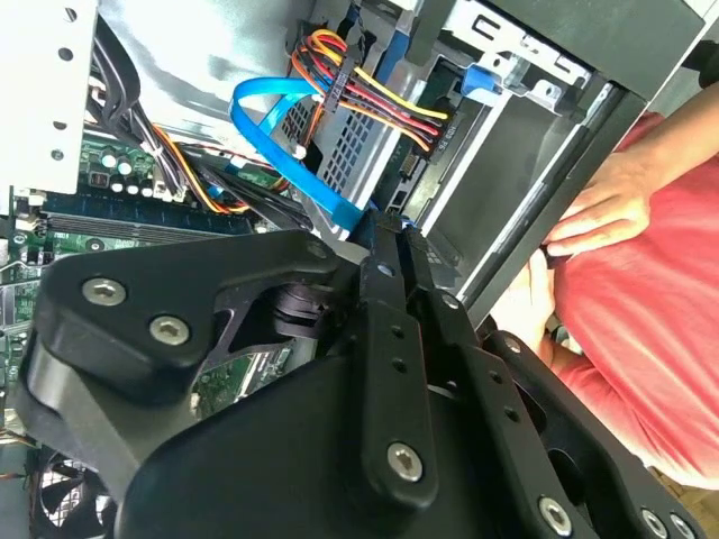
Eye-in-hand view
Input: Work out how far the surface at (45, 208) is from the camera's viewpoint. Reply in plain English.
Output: The camera is separated from the surface at (45, 208) by 26 centimeters.
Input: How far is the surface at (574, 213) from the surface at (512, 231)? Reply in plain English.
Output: Between the surface at (574, 213) and the surface at (512, 231), the distance is 28 centimeters.
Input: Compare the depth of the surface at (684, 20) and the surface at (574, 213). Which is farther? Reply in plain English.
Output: Out of the surface at (684, 20) and the surface at (574, 213), the one further from the camera is the surface at (574, 213).
